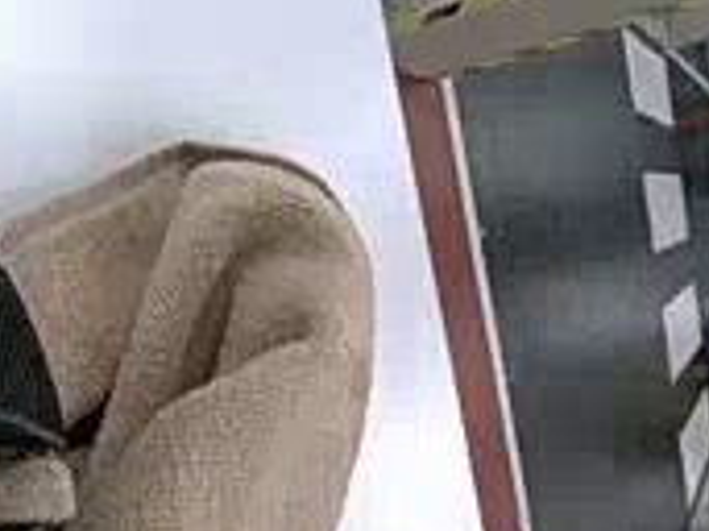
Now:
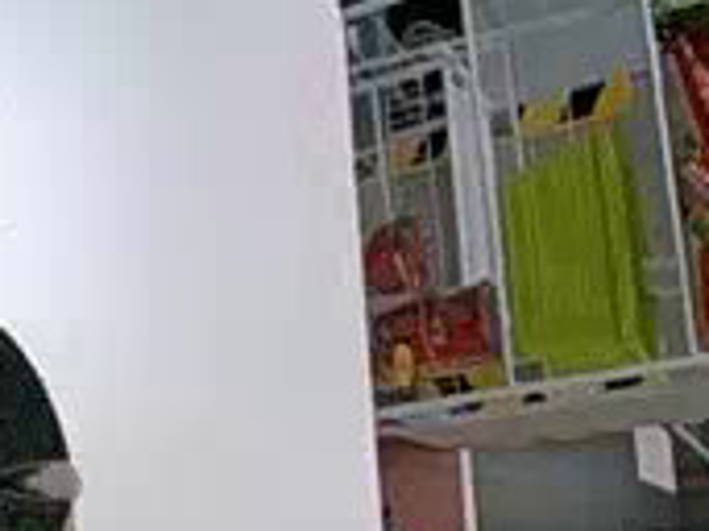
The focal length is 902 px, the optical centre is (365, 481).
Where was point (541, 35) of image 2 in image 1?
out of view
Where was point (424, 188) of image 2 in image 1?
out of view
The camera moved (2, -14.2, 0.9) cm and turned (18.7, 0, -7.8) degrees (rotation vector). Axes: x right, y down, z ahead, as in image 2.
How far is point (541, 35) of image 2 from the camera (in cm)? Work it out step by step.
In image 1: out of view, so can't triangulate
Estimated depth: about 184.1 cm
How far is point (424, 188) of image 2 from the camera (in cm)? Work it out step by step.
In image 1: out of view, so can't triangulate
Estimated depth: about 220.7 cm
